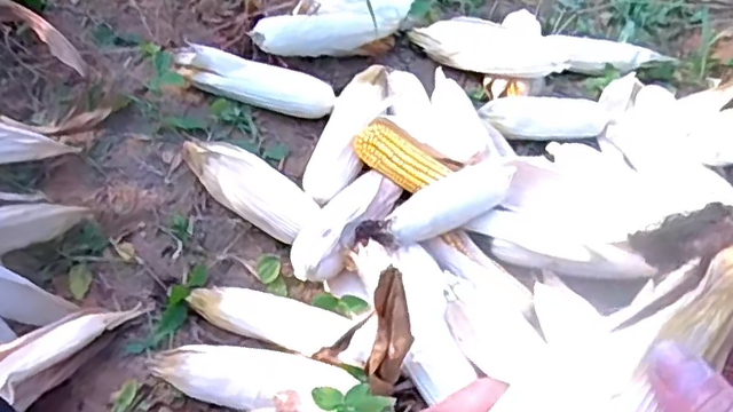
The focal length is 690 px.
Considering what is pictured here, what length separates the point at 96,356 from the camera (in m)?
0.738

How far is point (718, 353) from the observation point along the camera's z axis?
9.08 inches

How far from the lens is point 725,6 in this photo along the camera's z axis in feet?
3.897

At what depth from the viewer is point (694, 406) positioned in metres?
0.213

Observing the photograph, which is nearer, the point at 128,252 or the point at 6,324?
the point at 6,324

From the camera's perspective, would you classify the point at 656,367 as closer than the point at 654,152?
Yes

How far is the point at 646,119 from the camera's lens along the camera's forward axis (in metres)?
1.008

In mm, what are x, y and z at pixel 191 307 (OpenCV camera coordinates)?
(-197, 114, 776)

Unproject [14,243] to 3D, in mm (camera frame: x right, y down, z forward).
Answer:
(-399, 42, 778)

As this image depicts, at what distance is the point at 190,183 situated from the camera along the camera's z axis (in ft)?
2.900

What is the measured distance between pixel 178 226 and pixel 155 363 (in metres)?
0.180

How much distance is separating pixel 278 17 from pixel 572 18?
0.497 metres

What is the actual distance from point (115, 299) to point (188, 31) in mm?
468

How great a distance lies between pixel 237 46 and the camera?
3.356ft

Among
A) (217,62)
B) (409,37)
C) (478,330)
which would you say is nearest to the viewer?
(478,330)

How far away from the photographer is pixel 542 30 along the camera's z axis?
3.618 ft

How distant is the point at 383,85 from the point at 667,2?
0.625 meters

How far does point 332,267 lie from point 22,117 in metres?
0.554

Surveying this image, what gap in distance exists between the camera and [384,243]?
73.1cm

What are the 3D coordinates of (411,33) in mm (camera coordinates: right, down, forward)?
(69, -262, 1043)

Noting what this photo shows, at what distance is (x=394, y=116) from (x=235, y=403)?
0.429 metres

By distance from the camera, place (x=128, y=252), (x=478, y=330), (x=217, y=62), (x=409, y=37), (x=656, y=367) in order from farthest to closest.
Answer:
(x=409, y=37) > (x=217, y=62) > (x=128, y=252) > (x=478, y=330) > (x=656, y=367)

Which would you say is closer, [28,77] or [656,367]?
[656,367]
